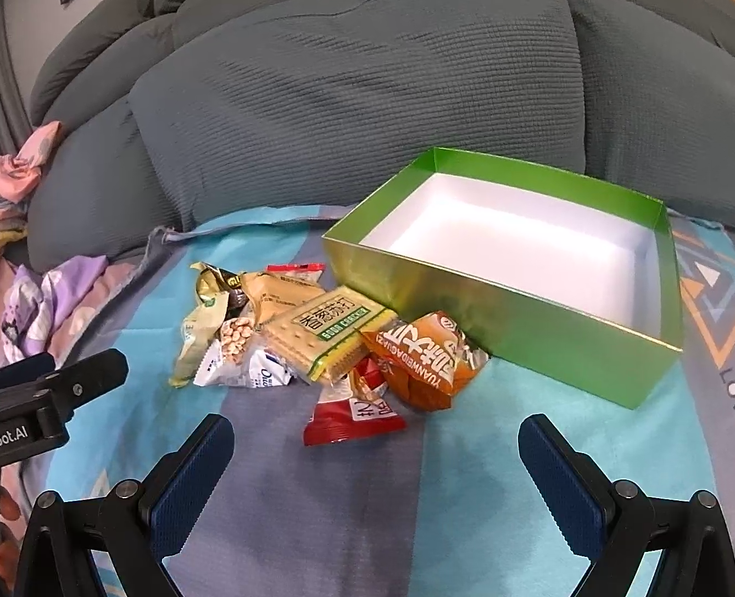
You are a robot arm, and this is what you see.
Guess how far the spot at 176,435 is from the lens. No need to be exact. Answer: The camera is 24 centimetres from the spot at 176,435.
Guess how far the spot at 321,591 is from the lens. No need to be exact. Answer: The camera is 14 centimetres from the spot at 321,591.
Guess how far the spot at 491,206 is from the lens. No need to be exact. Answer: The camera is 37 centimetres from the spot at 491,206.
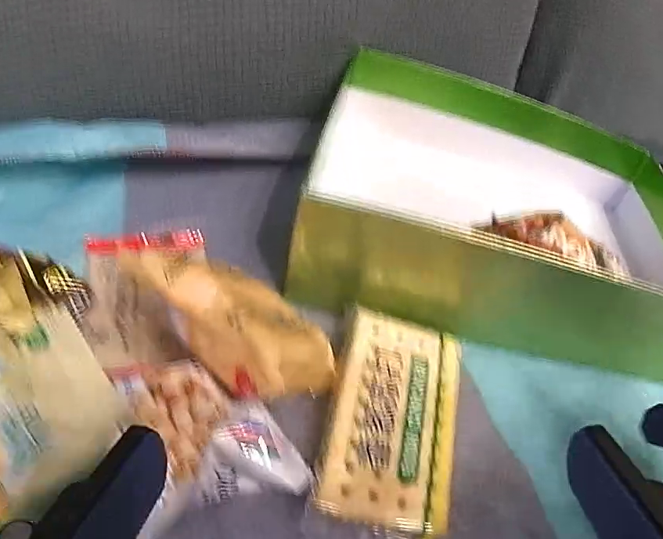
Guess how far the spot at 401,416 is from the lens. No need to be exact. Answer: The camera is 19 centimetres from the spot at 401,416.
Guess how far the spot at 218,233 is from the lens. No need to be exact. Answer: The camera is 29 centimetres from the spot at 218,233.
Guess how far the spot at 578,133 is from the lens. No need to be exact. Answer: The camera is 36 centimetres from the spot at 578,133.
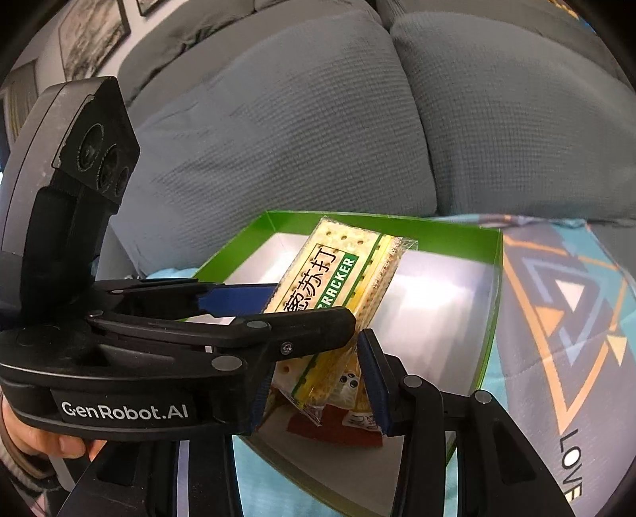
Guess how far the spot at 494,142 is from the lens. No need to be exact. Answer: The camera is 21 centimetres from the spot at 494,142.
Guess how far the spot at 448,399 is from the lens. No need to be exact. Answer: The camera is 6 centimetres from the spot at 448,399.
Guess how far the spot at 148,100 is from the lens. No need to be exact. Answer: The camera is 40 centimetres from the spot at 148,100.
